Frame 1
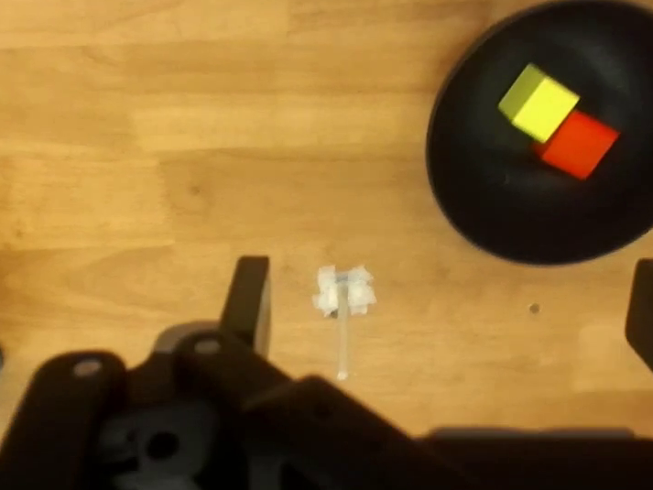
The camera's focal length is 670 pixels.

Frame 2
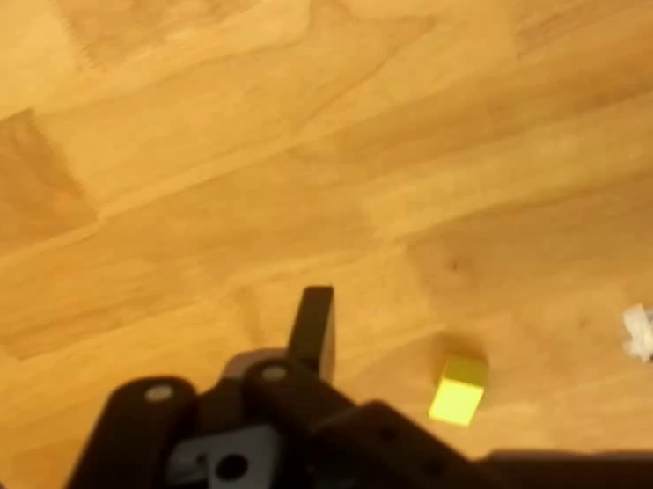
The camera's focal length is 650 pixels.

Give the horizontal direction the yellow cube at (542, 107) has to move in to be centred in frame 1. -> left
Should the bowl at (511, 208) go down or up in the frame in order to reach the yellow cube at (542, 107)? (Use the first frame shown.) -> up
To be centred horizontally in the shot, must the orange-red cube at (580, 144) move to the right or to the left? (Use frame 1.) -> left
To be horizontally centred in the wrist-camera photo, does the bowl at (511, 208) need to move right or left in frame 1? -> left
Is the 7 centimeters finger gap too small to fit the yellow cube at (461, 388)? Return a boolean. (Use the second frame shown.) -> false
